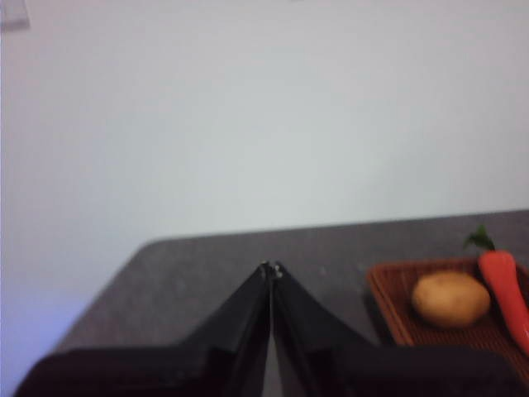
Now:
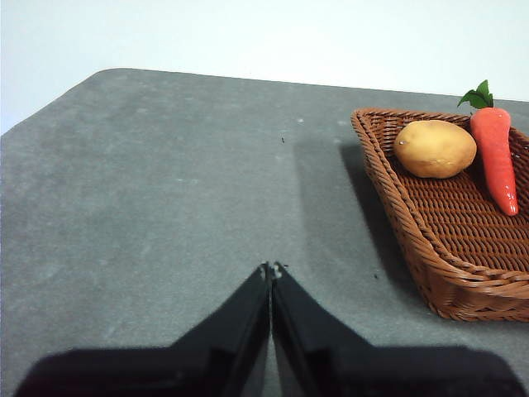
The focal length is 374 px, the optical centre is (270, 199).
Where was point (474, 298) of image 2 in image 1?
out of view
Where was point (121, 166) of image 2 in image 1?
hidden
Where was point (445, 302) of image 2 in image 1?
out of view
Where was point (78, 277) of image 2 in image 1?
out of view
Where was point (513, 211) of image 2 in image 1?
out of view
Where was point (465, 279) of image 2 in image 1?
out of view
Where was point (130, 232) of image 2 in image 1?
out of view
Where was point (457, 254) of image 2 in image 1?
out of view
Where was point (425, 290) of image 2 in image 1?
out of view
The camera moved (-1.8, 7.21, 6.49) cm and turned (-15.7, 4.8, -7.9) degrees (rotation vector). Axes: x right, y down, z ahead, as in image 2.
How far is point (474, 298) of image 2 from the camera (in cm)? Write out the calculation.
Match in image 1: out of view, so can't triangulate
Estimated depth ≈ 23.5 cm
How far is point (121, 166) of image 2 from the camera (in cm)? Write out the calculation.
Match in image 1: hidden, so can't triangulate
Estimated depth ≈ 40.4 cm
